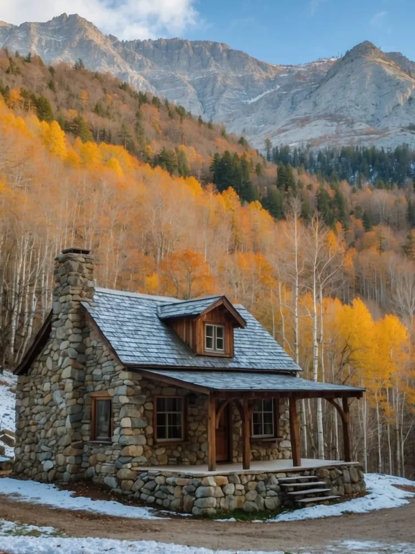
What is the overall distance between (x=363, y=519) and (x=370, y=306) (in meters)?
38.3

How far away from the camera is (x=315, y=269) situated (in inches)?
950

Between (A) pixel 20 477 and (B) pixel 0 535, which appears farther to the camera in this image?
(A) pixel 20 477

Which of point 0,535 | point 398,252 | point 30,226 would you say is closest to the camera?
point 0,535

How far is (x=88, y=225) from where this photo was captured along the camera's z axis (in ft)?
118

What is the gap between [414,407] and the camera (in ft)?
118

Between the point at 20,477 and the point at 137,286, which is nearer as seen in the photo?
the point at 20,477

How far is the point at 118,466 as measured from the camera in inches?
551

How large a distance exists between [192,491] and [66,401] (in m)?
5.00

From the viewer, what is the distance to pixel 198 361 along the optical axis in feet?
52.8

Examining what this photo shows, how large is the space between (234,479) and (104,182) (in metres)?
29.9

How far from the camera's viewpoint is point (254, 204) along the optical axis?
195ft

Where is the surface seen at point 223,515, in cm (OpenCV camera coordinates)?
(35, 515, 1206)

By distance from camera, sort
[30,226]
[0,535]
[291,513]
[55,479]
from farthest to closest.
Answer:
[30,226]
[55,479]
[291,513]
[0,535]

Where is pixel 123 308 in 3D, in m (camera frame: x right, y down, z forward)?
(-2.52, 0.94, 16.66)

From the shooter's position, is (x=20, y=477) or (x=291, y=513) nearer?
(x=291, y=513)

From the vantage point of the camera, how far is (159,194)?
42.8m

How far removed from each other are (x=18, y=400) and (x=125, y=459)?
5712 millimetres

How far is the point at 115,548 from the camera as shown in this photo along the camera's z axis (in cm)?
807

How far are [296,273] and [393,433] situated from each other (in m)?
20.5

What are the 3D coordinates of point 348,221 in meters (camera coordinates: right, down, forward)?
(18.02, -7.11, 71.02)

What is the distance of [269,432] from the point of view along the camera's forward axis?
58.5 ft

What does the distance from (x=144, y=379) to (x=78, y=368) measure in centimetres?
233
